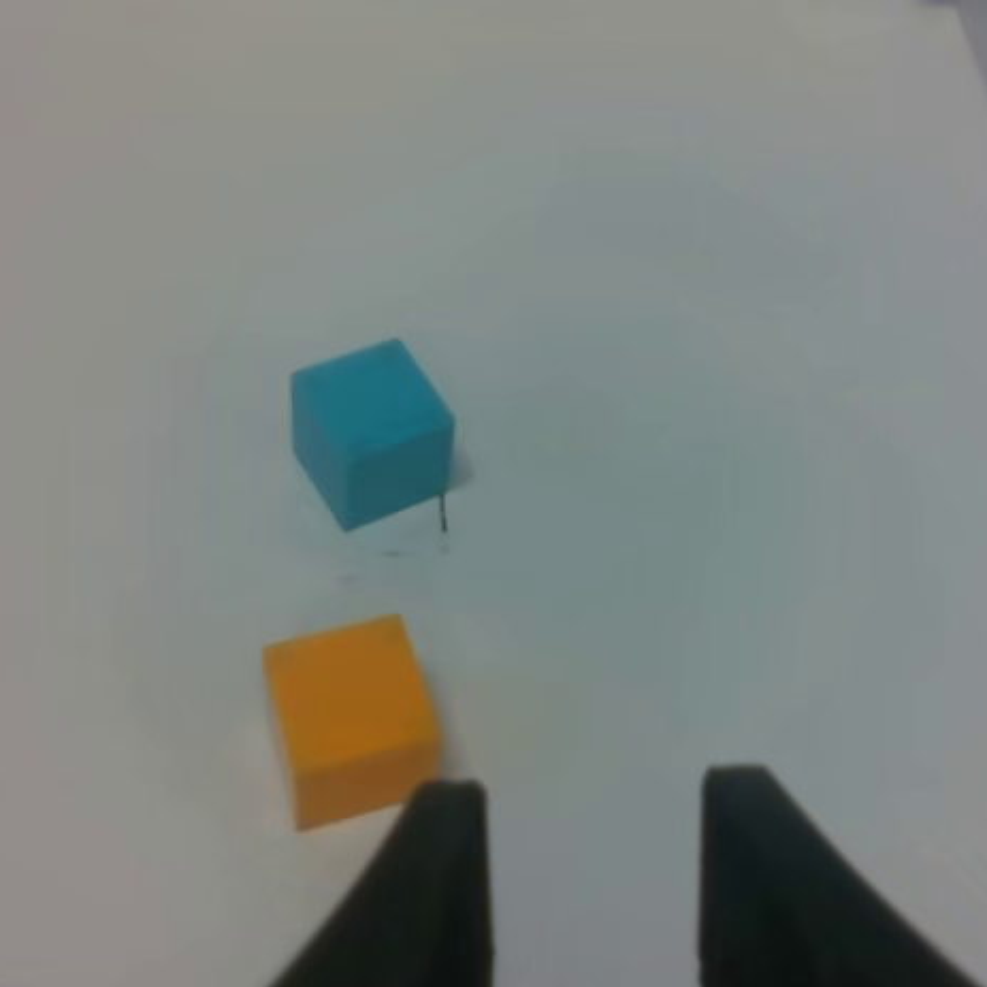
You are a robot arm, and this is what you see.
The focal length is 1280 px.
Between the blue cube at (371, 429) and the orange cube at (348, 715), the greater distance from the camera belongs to the blue cube.
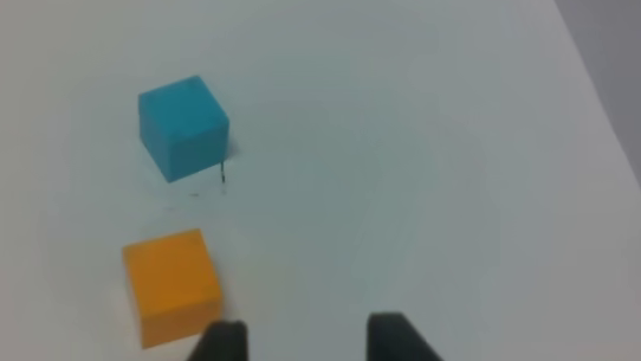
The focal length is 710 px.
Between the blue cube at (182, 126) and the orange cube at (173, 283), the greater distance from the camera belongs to the blue cube.
